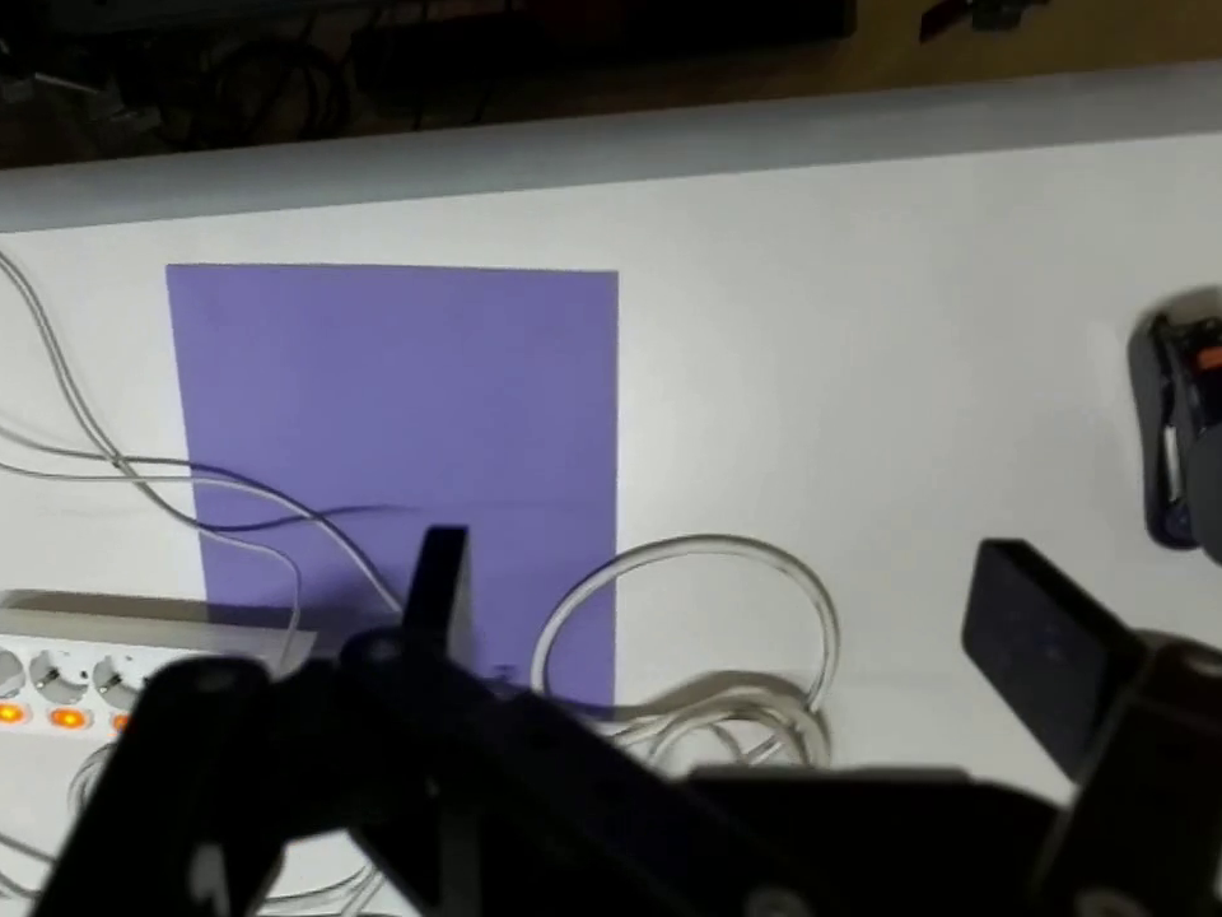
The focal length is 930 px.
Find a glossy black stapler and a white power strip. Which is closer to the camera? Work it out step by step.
Glossy black stapler: pixel (1209, 492), depth ≈ 46.6 cm
White power strip: pixel (89, 641), depth ≈ 56.2 cm
Depths: 46.6 < 56.2
Answer: glossy black stapler
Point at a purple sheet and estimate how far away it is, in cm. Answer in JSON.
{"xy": [400, 390], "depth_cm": 54.7}
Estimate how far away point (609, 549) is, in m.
0.56
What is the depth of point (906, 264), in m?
0.50
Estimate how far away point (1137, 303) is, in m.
0.49
